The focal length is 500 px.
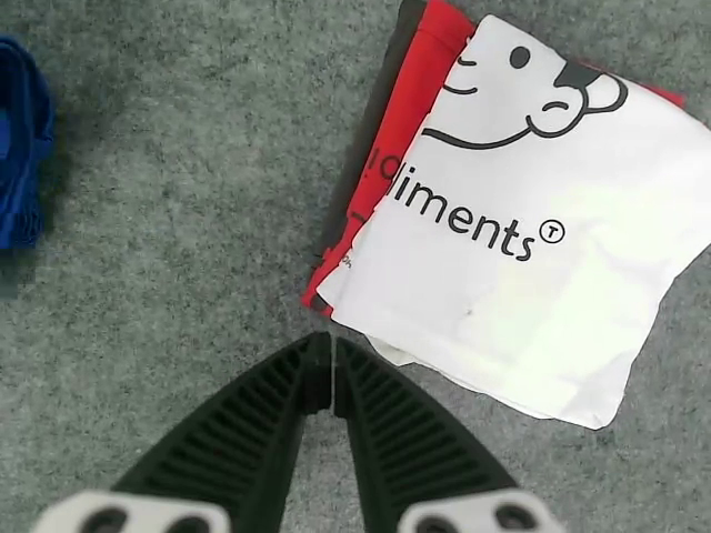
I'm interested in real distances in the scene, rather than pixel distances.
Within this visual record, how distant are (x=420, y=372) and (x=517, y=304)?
8.3cm

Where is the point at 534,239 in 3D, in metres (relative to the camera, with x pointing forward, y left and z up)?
(0.242, -0.081, 0.013)

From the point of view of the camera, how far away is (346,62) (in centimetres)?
27.2

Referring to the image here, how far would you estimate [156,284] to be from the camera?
0.872 feet

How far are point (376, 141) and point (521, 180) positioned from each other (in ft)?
0.242

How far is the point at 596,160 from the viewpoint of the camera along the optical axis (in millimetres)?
238

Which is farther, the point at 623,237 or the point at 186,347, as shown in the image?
the point at 186,347

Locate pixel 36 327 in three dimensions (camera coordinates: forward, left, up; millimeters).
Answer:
(257, 169, -31)

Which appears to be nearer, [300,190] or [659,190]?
[659,190]

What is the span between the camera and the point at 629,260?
0.782 feet

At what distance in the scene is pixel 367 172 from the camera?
9.94 inches

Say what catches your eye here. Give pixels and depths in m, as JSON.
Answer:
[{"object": "red shirt", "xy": [428, 67], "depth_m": 0.250}, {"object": "folded white printed shirt", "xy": [544, 222], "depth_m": 0.242}]

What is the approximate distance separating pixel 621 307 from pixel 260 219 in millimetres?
187

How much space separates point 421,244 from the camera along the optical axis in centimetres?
23.9

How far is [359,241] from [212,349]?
0.340 ft

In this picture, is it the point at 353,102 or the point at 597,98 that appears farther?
the point at 353,102

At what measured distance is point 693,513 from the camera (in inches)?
13.44

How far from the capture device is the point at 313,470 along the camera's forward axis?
0.953 ft
